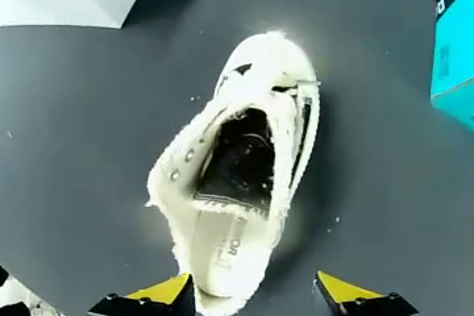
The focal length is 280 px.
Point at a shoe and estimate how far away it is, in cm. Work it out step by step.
Position in the image: (223, 184)
Edges: (169, 143), (293, 196)
Size in the image = sqrt((293 - 169)^2 + (196 - 143)^2) = 135 px
Real size: about 8.8 cm
Depth = focal length * real size / size in the image = 280 * 8.8 / 135 = 18.3 cm
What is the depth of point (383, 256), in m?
0.266
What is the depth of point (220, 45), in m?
0.278
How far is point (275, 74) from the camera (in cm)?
19.6
